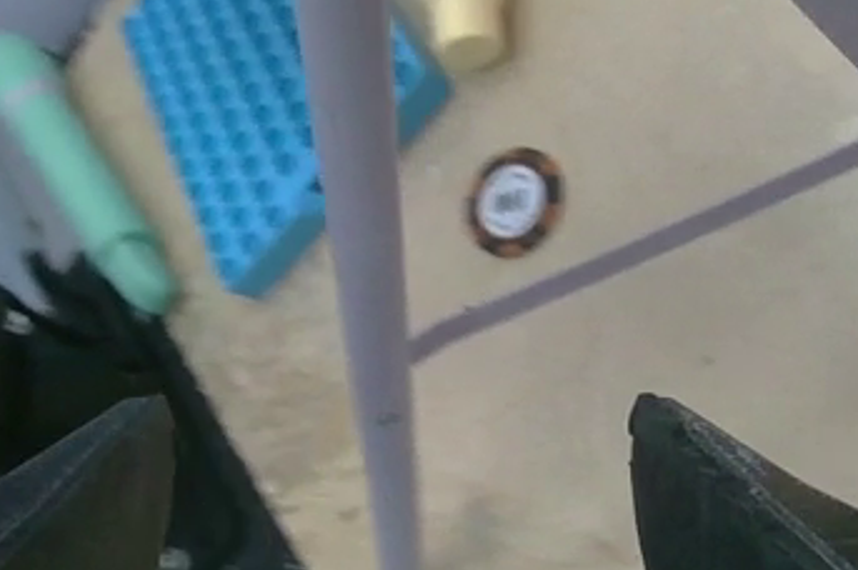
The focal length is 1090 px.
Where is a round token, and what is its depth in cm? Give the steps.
Location: (514, 206)
Edges: (515, 148), (515, 256)
Size in the image = 256 - 148 = 108 px
Physical size ≈ 3.9 cm
Depth = focal length · physical size / size in the image = 1090 · 3.9 / 108 = 39.4 cm
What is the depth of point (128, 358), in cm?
49.1
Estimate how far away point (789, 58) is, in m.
0.328
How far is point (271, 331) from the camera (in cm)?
45.7
